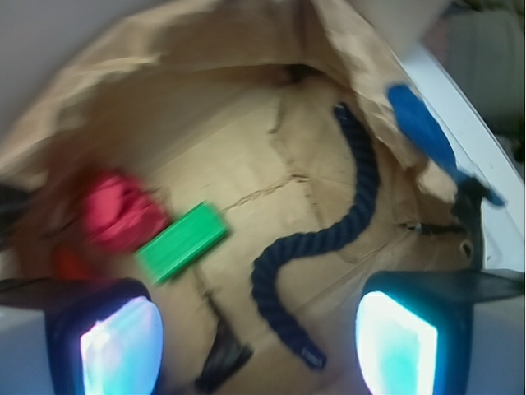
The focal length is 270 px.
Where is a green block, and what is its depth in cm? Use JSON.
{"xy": [182, 242], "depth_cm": 19.8}
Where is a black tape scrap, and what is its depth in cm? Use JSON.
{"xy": [223, 358], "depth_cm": 19.6}
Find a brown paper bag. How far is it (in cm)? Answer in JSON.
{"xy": [206, 49], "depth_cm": 16.9}
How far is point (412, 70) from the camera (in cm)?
23.9
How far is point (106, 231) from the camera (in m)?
0.18
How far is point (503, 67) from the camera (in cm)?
31.9
